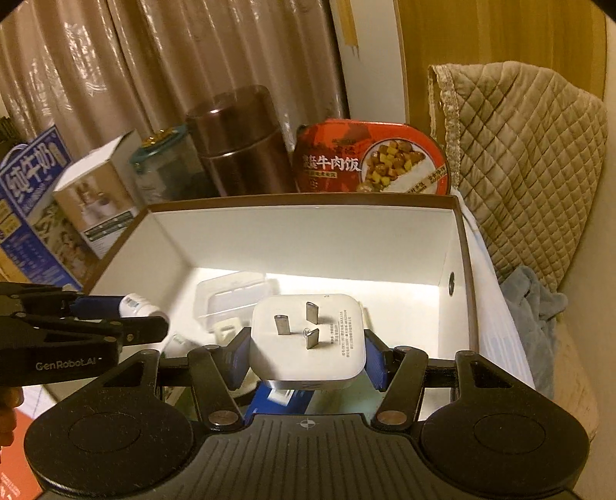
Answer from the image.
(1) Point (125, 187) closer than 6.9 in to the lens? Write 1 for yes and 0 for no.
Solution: 0
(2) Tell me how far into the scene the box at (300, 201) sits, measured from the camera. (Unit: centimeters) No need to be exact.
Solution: About 25 cm from the camera.
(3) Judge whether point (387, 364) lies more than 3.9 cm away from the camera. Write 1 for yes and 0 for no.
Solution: 1
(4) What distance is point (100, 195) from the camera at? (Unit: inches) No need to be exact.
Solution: Looks like 13 in.
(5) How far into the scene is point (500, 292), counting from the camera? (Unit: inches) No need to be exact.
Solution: Depth: 10 in.
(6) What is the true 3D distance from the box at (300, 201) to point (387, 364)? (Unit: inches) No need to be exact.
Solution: Best guess: 7 in.
